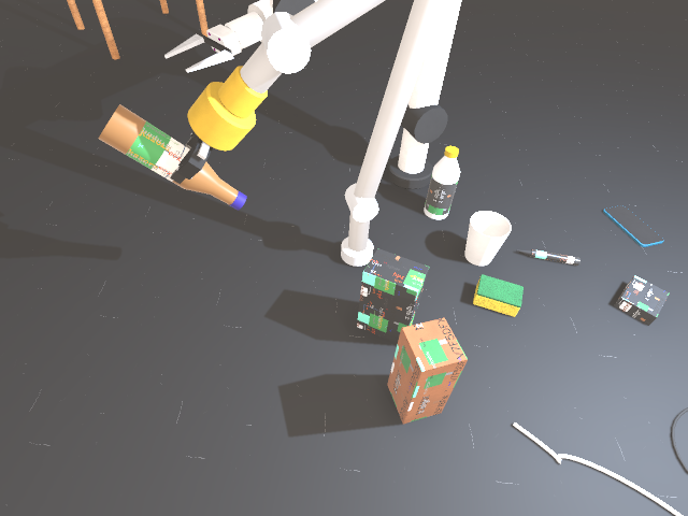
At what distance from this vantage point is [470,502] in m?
0.618

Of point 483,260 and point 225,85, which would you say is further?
point 483,260

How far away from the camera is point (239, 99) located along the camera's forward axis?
0.566 m

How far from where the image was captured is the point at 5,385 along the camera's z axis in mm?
709

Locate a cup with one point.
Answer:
[483,244]

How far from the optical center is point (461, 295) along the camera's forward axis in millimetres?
887

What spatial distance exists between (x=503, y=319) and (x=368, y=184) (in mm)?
383

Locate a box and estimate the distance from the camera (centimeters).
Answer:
[390, 294], 70.9 centimeters

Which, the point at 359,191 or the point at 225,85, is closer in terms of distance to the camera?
the point at 225,85

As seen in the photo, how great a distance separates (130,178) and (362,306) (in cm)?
74.5

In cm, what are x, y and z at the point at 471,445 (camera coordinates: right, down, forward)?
(20.3, 29.9, 67.4)

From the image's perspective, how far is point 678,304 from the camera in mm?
894

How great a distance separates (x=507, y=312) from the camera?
0.848 metres

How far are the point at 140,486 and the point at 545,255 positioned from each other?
89.3 cm

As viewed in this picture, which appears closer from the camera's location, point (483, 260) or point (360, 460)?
point (360, 460)

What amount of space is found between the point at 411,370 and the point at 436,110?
641 mm

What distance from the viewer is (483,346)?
31.57 inches

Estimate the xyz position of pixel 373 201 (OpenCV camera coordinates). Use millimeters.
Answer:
(56, -108, 808)

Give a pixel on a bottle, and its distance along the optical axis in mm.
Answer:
(443, 185), 975 mm

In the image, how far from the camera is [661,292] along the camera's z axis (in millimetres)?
875
